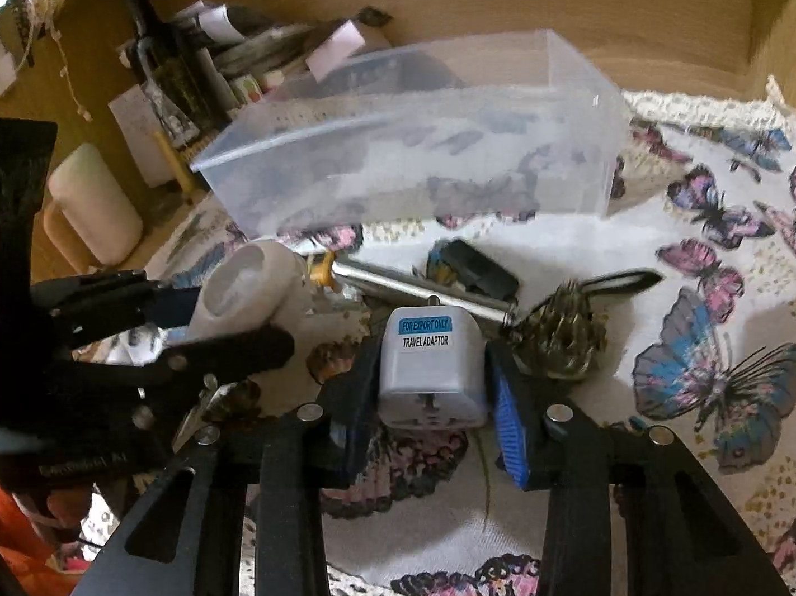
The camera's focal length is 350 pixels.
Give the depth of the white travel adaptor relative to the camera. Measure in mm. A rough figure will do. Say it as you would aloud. ninety-four millimetres
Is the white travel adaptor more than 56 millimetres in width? no
